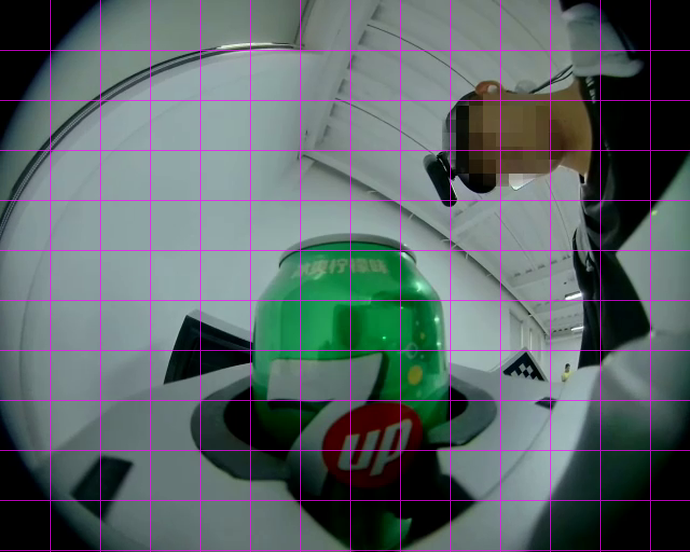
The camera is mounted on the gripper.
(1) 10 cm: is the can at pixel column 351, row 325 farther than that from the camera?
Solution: Nope.
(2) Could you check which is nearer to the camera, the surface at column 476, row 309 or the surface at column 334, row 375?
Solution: The surface at column 334, row 375.
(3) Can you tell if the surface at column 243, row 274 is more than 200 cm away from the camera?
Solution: Nope.
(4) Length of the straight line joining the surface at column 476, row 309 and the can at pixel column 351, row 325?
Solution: 262 cm.
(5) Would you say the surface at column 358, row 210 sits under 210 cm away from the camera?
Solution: Yep.
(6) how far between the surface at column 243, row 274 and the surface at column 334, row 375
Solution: 121 cm.
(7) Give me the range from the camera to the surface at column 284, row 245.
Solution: 122 cm.
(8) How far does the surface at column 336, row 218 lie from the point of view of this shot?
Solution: 149 cm.
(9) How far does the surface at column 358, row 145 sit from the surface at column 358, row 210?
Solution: 71 cm.
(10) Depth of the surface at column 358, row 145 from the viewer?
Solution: 142 cm.
